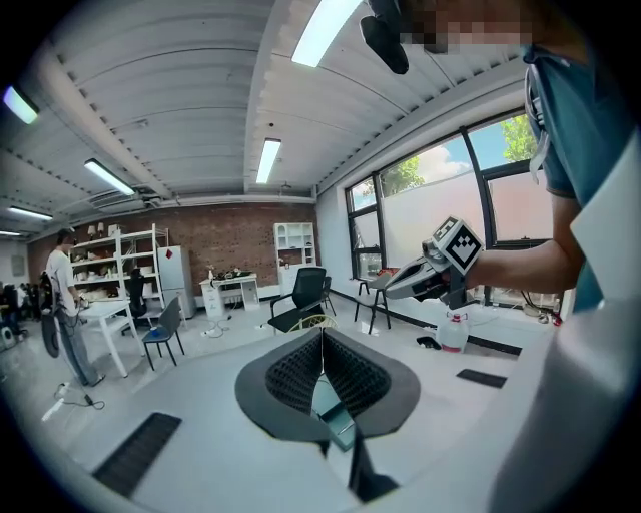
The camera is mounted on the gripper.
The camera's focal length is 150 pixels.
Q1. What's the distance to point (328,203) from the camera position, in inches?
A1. 159 inches

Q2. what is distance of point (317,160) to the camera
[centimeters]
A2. 289 centimeters

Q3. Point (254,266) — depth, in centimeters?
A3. 391 centimeters

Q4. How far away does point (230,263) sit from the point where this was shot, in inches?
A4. 143 inches

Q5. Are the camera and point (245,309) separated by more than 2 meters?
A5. yep

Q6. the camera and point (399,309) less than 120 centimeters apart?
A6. nope

